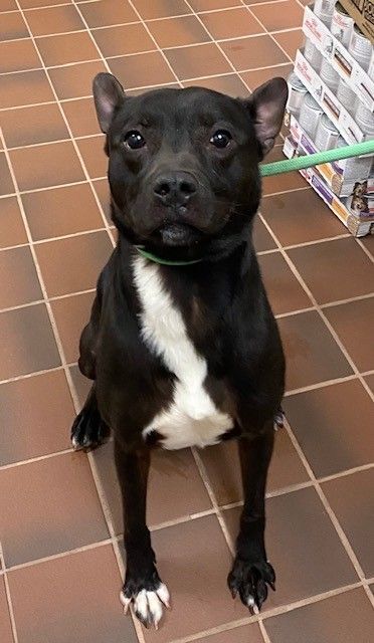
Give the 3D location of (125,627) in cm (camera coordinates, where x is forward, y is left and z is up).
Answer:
(155, 13, -65)

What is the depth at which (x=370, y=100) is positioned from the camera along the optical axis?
211 cm

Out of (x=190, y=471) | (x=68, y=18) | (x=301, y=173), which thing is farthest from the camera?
(x=68, y=18)

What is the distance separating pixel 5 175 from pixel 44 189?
0.17 m

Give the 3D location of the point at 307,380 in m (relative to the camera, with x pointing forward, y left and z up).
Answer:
(1.98, -0.33, -0.16)

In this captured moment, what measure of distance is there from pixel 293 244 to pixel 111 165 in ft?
4.00

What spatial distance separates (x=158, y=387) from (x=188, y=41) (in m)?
2.29

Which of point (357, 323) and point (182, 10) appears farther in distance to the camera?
point (182, 10)

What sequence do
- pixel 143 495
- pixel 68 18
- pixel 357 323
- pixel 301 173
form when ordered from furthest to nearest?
pixel 68 18 → pixel 301 173 → pixel 357 323 → pixel 143 495

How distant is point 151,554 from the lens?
1568 mm

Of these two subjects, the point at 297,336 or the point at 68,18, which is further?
the point at 68,18

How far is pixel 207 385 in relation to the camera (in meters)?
1.29

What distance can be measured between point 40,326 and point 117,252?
87cm

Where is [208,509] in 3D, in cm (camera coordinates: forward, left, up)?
(172, -5, -45)

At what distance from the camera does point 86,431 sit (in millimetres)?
1809

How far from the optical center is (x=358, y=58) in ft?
7.09

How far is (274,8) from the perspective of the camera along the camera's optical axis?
338 cm

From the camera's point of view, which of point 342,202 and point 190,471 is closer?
point 190,471

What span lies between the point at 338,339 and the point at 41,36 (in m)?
2.05

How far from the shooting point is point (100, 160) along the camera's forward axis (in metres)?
2.62

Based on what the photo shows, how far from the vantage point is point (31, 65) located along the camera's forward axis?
10.0 feet

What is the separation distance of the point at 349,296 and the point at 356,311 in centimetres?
7

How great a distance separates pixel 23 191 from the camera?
253 centimetres
